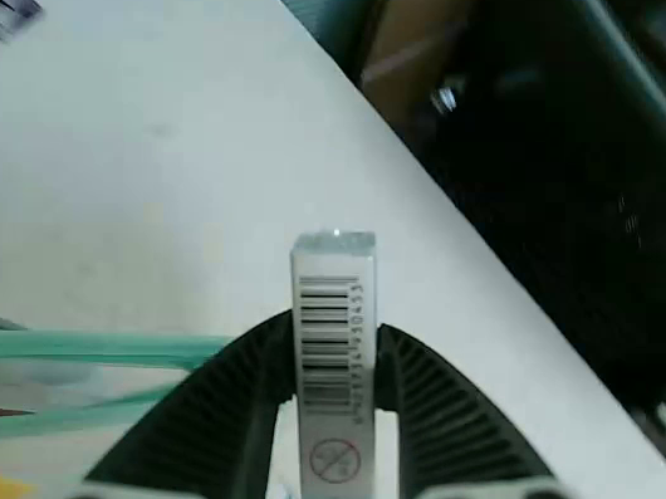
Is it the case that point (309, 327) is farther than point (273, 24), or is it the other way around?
point (273, 24)

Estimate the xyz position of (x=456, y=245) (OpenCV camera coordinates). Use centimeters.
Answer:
(12.0, -0.4, 54.3)

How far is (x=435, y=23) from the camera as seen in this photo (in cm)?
156.0

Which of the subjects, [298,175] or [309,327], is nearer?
[309,327]

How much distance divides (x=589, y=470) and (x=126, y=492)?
1.655ft

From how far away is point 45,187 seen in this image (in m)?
0.414

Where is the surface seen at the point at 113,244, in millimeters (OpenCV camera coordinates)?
(-157, -4, 415)

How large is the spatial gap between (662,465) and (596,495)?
0.096 metres

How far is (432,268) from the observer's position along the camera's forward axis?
519 millimetres

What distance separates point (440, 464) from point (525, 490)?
1.4cm

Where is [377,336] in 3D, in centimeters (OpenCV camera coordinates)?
(1.0, 2.0, 13.2)

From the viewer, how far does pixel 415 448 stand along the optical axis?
0.092 meters

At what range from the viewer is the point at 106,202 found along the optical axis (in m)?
0.426

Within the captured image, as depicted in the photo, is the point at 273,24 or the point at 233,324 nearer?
the point at 233,324

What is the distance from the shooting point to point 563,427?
0.495m

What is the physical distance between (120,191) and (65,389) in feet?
0.488

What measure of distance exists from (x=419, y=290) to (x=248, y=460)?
42.1cm

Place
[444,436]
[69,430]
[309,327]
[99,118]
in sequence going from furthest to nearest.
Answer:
1. [99,118]
2. [69,430]
3. [309,327]
4. [444,436]

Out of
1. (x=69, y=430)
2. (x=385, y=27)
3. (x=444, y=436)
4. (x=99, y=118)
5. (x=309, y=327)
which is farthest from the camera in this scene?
(x=385, y=27)

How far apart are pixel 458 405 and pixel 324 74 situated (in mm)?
513

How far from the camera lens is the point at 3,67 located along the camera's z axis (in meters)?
0.441

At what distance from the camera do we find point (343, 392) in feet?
0.421

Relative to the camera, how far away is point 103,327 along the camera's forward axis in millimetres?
387
